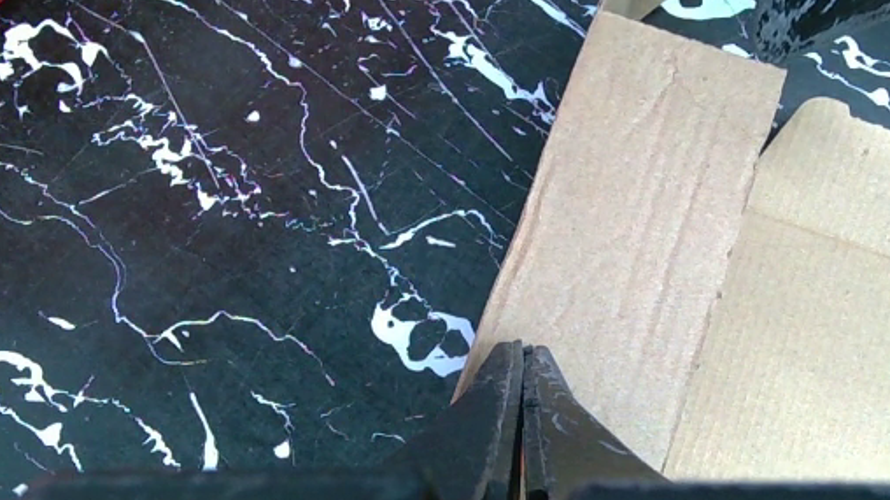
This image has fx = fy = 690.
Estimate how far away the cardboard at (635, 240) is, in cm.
15.8
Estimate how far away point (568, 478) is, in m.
0.08
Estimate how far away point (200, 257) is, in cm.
25.1
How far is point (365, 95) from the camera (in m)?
0.26
